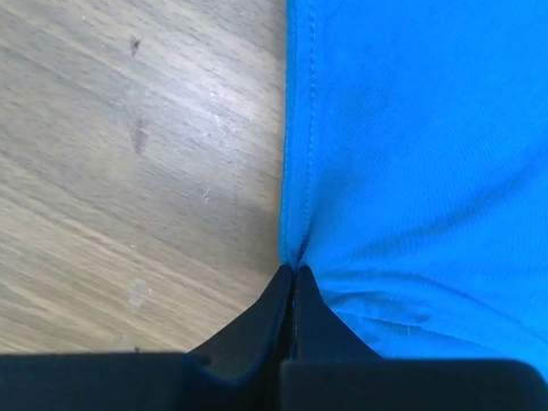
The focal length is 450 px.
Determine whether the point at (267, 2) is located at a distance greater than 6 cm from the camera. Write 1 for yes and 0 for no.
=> 1
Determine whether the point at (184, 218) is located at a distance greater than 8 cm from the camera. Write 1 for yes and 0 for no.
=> 1
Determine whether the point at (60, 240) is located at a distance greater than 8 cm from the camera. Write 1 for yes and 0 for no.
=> 1
